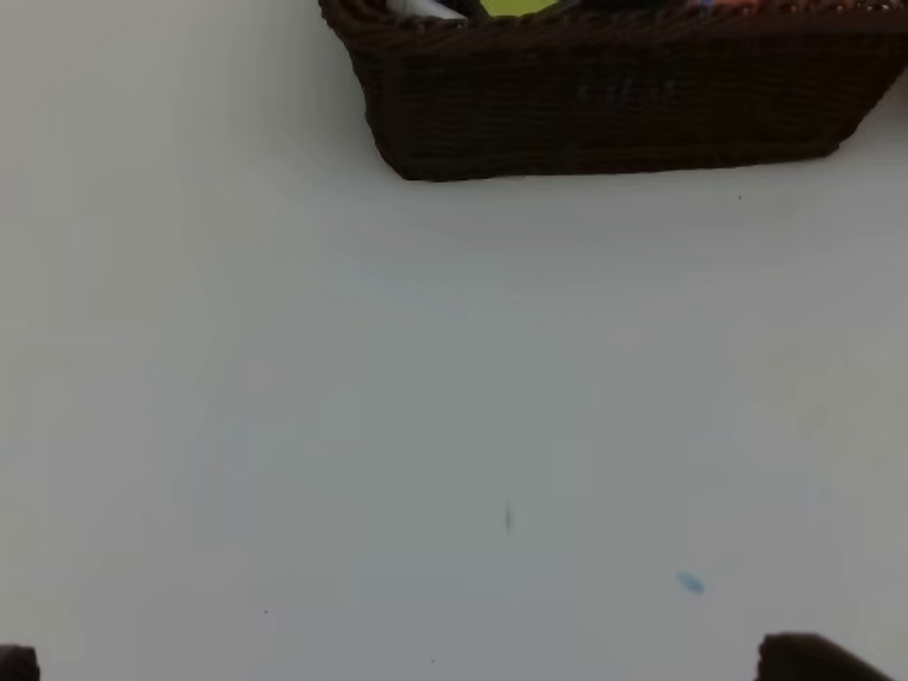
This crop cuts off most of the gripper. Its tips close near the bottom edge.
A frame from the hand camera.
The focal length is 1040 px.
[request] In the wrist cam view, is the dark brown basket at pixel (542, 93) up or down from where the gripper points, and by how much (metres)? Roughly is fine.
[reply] 0.02 up
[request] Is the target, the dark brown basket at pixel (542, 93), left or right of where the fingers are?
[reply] right
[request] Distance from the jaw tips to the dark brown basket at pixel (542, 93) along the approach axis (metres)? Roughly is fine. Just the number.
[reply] 0.41
